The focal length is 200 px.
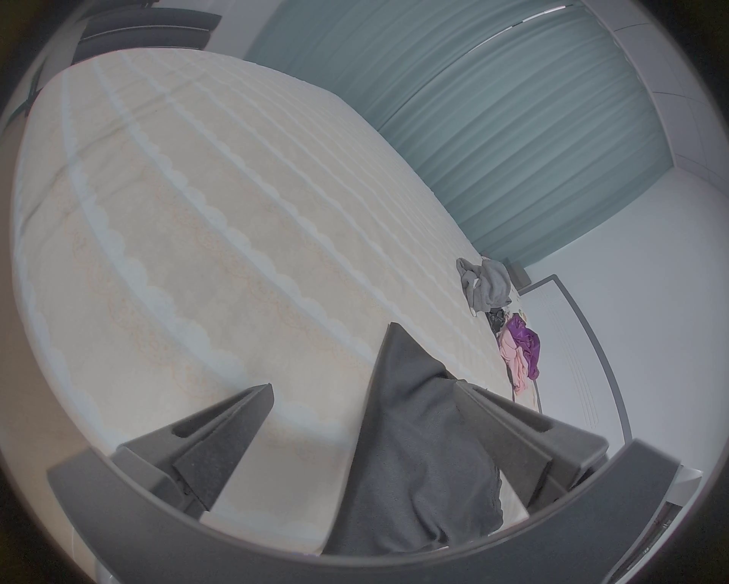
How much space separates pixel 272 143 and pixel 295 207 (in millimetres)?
132

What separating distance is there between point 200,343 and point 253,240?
9.4 cm

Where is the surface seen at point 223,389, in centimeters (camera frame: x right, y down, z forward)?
(-8.3, 5.7, 9.3)

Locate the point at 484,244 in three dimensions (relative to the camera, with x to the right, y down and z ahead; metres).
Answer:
(1.053, -0.422, 1.533)

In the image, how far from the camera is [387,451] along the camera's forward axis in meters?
0.131

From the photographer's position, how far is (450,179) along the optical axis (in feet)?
4.267

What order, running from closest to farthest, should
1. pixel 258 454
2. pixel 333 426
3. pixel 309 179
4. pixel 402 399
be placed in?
pixel 258 454
pixel 333 426
pixel 402 399
pixel 309 179

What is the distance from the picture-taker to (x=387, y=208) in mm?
388

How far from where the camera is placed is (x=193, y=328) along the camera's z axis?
95 mm

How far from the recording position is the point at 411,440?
150 mm

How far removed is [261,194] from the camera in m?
0.178

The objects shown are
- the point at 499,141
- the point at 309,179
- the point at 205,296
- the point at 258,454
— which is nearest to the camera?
the point at 258,454

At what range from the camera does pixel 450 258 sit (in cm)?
56.6

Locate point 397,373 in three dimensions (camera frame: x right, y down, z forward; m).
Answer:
(0.032, 0.078, 0.180)

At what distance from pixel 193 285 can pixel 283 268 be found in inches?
2.87

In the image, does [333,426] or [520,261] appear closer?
[333,426]

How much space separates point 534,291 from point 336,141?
1.642 m

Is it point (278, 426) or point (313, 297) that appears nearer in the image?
point (278, 426)

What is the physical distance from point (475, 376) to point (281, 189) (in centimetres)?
43.6

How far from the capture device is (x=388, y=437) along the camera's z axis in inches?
5.47

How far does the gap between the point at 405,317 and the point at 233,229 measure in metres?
0.216

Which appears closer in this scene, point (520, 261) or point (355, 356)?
point (355, 356)

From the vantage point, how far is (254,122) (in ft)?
0.721
